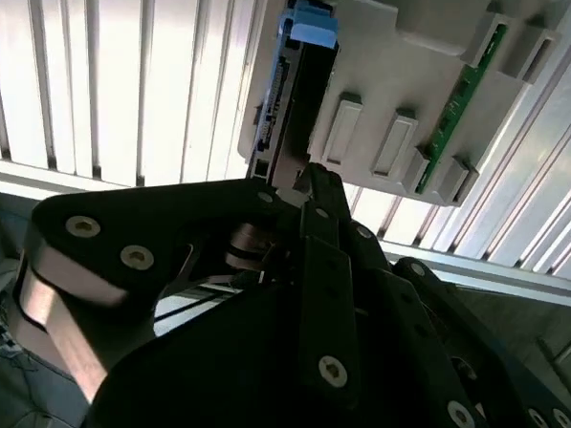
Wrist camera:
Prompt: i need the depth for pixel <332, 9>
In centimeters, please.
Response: The camera is 23.3 cm from pixel <332, 9>.

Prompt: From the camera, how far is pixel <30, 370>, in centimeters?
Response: It's roughly 187.0 cm from the lens.

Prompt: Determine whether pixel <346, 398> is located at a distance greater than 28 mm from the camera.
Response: yes

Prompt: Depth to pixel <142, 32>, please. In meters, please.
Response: 0.283 m from the camera.

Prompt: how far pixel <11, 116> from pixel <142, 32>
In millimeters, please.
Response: That's roughly 140 mm.

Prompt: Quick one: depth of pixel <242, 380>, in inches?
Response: Roughly 2.5 in from the viewpoint.

